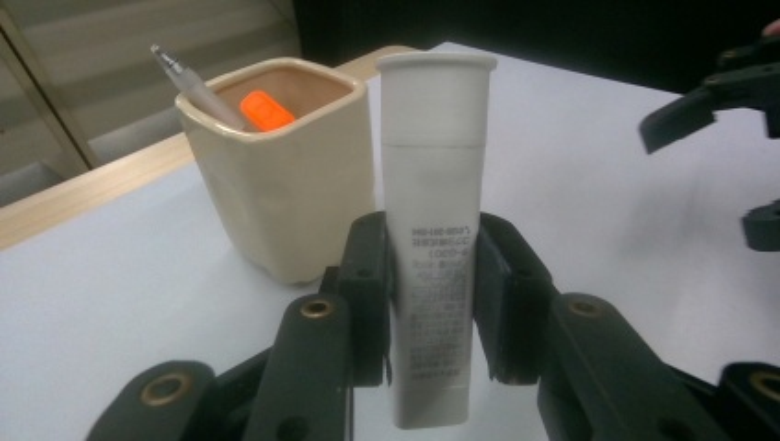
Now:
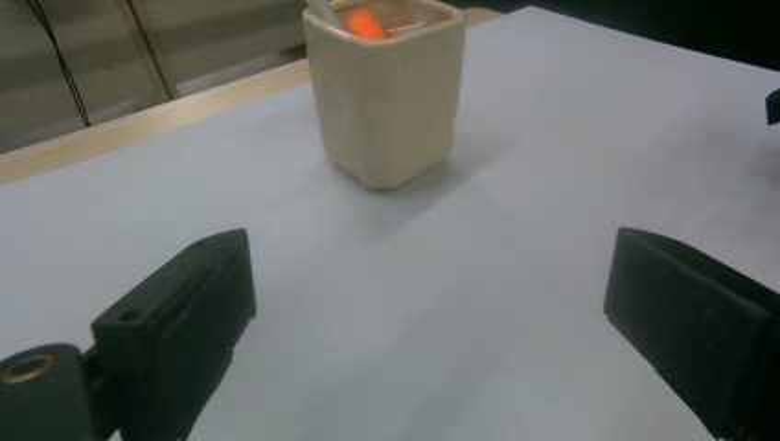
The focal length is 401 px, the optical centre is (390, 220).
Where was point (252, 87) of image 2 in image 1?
[154, 159]
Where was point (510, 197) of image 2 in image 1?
hidden
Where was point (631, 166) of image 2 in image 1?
[564, 216]
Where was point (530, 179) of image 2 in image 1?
hidden
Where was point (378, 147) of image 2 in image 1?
[285, 243]
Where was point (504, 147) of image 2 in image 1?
hidden
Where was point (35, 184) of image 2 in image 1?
out of view
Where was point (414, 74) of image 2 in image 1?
[315, 161]
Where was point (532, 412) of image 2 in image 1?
out of view
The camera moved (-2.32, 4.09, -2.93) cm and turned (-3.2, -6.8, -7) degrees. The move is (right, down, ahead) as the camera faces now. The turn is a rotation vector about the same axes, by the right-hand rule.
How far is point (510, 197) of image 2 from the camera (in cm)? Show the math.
In image 1: hidden, so can't triangulate
Depth ≈ 28.1 cm
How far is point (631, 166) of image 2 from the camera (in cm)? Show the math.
In image 1: (564, 216)
Lens distortion: small
With the camera's turn undone = (564, 216) rotated by (3.2, 6.8, 7) degrees = (624, 218)
Shift in y = 218 - 166 = 52 px
Pixels from centre = 218 - 220 = -2 px
Depth = (focal length * move down - pixels from centre * move ahead) / shift = (401 * 4.09 - (-2) * (-2.93)) / 52 = (1640.09 - 5.86) / 52 = 1634.23 / 52 = 31.4 cm
